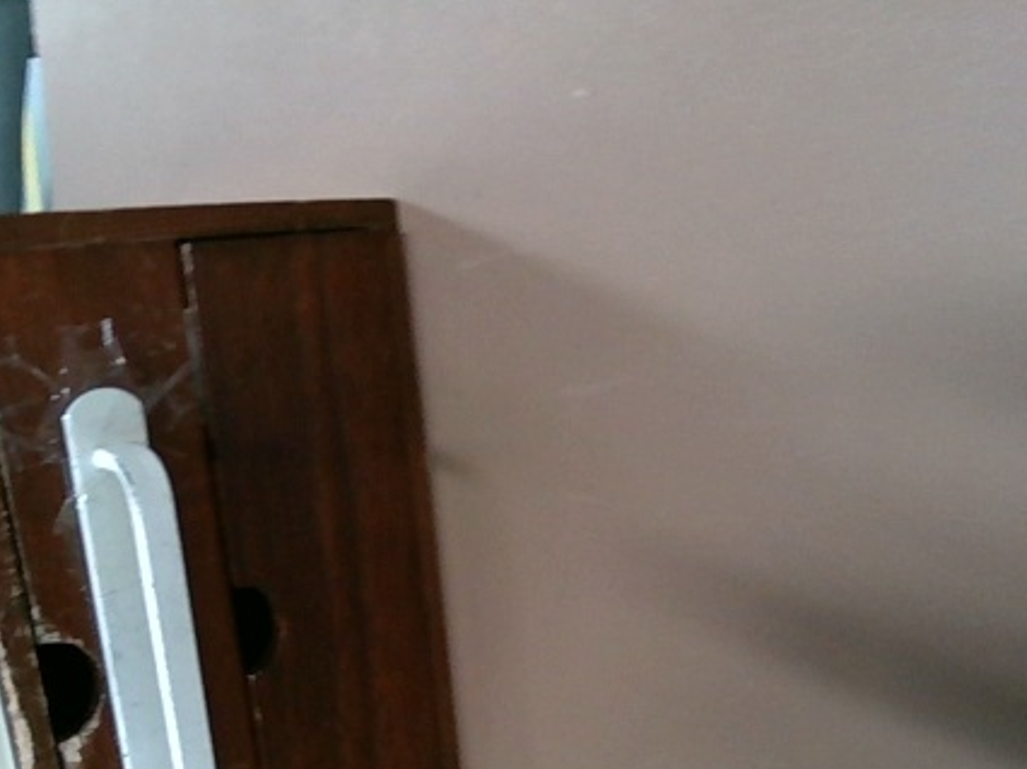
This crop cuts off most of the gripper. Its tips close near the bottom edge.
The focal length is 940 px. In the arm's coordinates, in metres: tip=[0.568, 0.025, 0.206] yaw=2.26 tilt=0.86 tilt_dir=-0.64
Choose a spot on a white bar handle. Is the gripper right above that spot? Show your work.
White bar handle: pixel (143, 647)
Going straight down, the gripper lands at: (864, 476)
Error right in the picture ≈ -0.190 m
Error up in the picture ≈ -0.078 m
Picture right, in the arm's axes = (cos(yaw), sin(yaw)) = (cos(2.26), sin(2.26)) = (-0.636, 0.772)
Picture up, in the arm's axes = (-sin(yaw), cos(yaw)) = (-0.772, -0.636)
Move = error right × picture right + error up × picture up = -0.190 × (-0.636, 0.772) + (-0.078) × (-0.772, -0.636) = (0.181, -0.097) m
New position = tip + move = (0.568, 0.025) + (0.181, -0.097) = (0.749, -0.072) m
Length of the move = √(0.181² + (-0.097)²) = 0.205 m
Lined up (within 0.02 m)? 0.205 ≥ 0.02, so no
